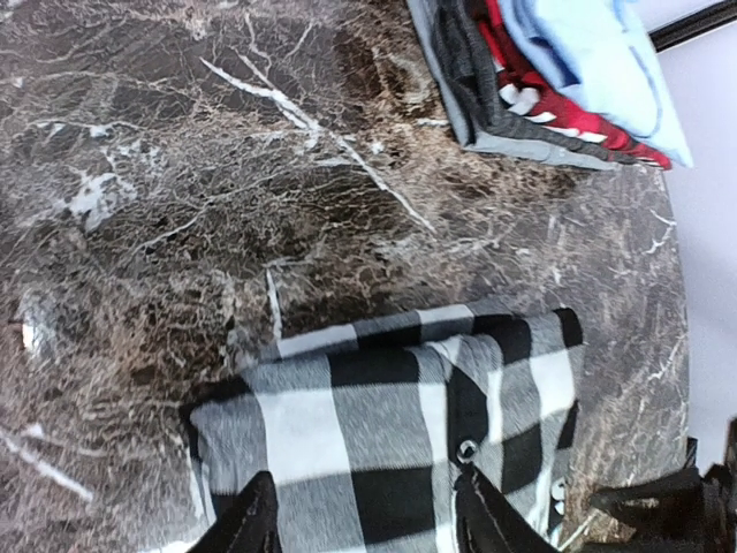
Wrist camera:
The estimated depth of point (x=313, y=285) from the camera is 0.201 metres.
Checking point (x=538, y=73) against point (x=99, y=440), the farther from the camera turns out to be point (x=538, y=73).
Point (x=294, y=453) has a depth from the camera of 0.148 metres.
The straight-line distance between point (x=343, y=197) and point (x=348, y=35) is 0.116 metres.
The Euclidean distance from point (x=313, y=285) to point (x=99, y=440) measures 0.132 metres.
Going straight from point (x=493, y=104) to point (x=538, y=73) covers 0.037 metres.
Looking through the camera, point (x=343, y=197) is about 0.213 metres away.
